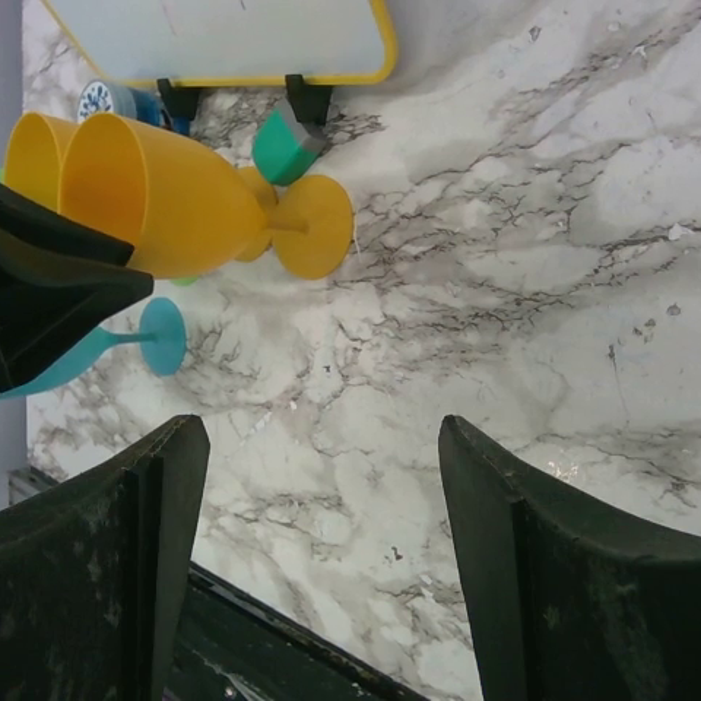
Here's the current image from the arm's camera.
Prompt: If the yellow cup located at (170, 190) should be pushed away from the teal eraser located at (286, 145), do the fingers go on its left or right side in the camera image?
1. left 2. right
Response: 2. right

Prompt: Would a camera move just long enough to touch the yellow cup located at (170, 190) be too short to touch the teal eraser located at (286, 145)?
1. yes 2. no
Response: 1. yes

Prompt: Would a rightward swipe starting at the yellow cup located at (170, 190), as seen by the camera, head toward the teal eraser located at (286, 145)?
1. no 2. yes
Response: 2. yes

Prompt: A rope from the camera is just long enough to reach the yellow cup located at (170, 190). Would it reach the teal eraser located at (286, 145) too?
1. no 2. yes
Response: 1. no

